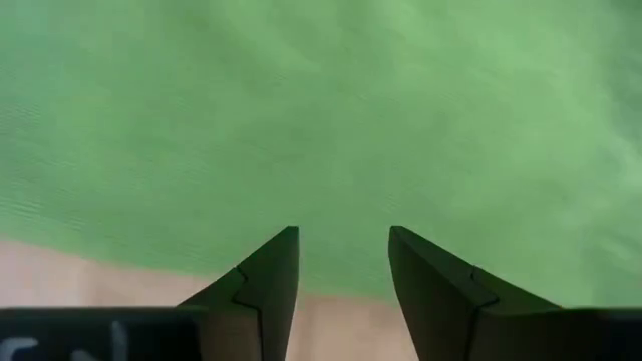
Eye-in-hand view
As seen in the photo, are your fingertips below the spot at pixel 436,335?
No.

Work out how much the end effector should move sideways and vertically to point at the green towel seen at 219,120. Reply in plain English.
To face the green towel seen at 219,120 head-on, the hand should translate 2.2 inches to the left and 1.2 inches up.

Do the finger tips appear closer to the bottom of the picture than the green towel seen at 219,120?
Yes.

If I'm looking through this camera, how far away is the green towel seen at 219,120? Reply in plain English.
The green towel seen at 219,120 sits 5.6 inches from the camera.

